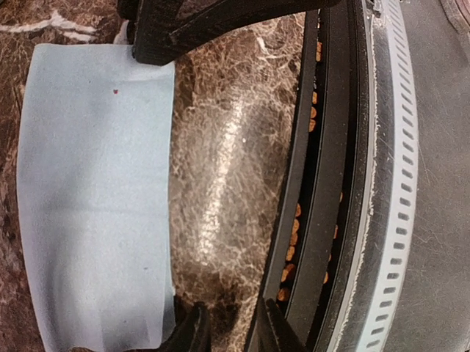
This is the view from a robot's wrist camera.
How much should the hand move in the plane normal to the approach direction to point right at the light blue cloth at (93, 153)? left by 2.3 in, up by 2.3 in
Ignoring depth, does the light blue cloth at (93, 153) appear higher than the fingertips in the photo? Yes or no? yes
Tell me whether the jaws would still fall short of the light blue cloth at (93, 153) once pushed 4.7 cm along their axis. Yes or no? no
